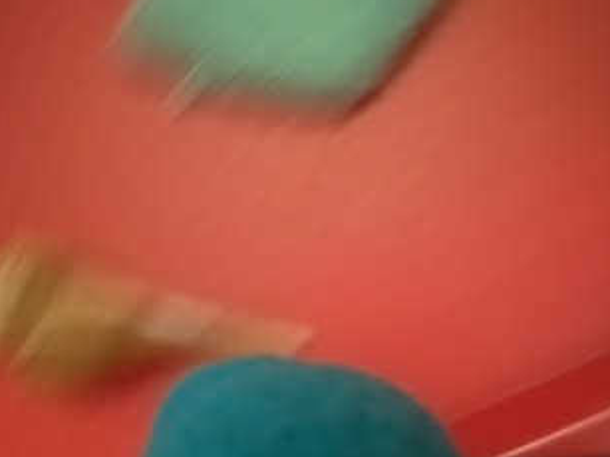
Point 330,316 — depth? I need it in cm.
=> Somewhere near 16.2 cm.
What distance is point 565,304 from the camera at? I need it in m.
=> It's about 0.153 m away.
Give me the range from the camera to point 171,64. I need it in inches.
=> Estimated at 6.9 in.
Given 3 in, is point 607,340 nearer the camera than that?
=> No.
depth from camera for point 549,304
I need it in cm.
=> Roughly 15.4 cm.
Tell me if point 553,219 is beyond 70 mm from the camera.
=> Yes.
